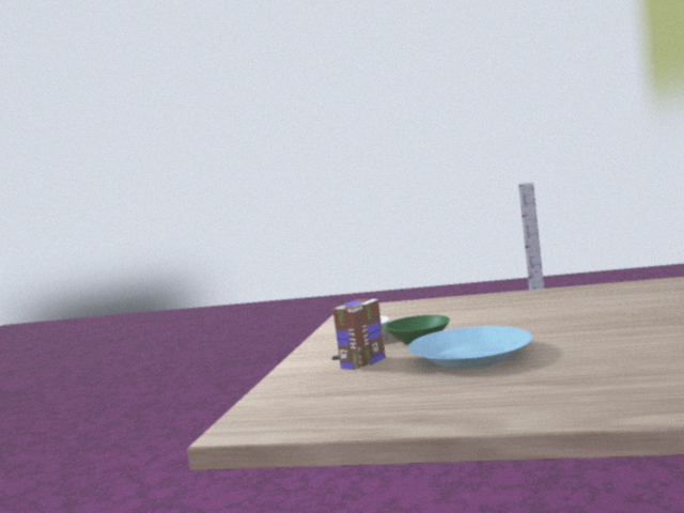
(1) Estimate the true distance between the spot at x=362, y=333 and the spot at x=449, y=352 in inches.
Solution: 5 in.
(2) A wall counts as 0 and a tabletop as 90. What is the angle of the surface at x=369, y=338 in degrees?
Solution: 0°.
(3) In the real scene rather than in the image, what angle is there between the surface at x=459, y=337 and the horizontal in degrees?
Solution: 31°.
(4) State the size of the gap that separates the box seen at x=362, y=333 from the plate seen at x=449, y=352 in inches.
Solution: 2 in.
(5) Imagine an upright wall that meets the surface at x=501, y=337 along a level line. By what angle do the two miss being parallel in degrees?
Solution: 59°.
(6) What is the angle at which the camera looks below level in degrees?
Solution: 7°.
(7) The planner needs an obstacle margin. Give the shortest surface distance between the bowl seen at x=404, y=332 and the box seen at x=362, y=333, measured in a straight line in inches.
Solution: 2 in.
